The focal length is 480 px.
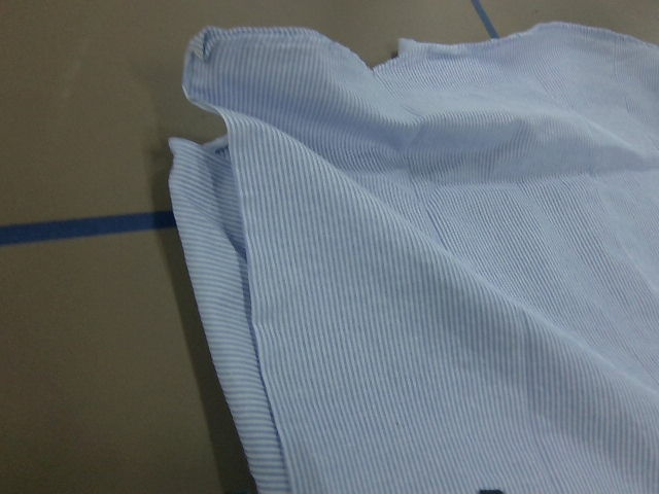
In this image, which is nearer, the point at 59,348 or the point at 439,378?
the point at 59,348

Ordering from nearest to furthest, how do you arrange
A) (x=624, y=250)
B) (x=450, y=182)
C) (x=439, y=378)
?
(x=439, y=378) → (x=450, y=182) → (x=624, y=250)

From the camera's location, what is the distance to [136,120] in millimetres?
256

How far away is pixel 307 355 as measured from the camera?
220 millimetres

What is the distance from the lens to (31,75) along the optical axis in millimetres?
248

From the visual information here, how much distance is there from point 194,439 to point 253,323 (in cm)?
5.4

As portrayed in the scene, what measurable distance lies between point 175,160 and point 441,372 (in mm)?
168

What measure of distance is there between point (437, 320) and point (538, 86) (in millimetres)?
256

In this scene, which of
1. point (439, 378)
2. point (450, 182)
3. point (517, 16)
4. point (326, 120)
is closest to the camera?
point (439, 378)

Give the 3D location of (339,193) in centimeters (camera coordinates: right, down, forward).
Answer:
(0.5, -2.8, 24.0)

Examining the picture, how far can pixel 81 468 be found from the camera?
18.3 cm

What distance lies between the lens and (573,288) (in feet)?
0.98

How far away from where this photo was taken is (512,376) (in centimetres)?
24.4

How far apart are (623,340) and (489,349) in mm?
111

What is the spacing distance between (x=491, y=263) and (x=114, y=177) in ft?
0.69

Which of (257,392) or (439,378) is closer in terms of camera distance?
(257,392)

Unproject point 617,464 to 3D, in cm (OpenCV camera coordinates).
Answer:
(15.0, 11.2, 24.9)

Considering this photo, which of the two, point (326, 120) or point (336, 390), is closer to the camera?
point (336, 390)

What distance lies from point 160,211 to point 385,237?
0.11m

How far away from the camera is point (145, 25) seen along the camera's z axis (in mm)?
287

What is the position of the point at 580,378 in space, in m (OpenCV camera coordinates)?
(0.131, 0.067, 0.250)

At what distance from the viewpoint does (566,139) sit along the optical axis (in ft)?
1.17

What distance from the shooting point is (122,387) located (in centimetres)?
19.9
